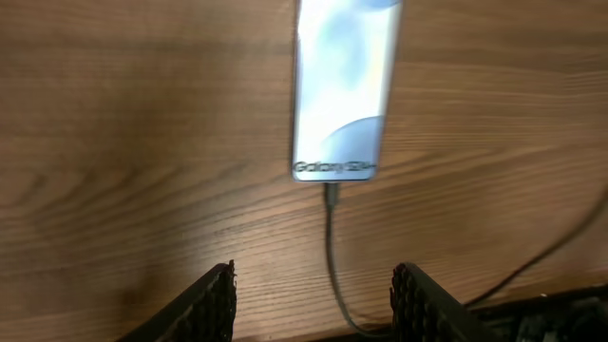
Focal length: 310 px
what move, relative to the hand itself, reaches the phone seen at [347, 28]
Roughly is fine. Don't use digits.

Right three centimetres, up seven centimetres, forward eighteen centimetres.

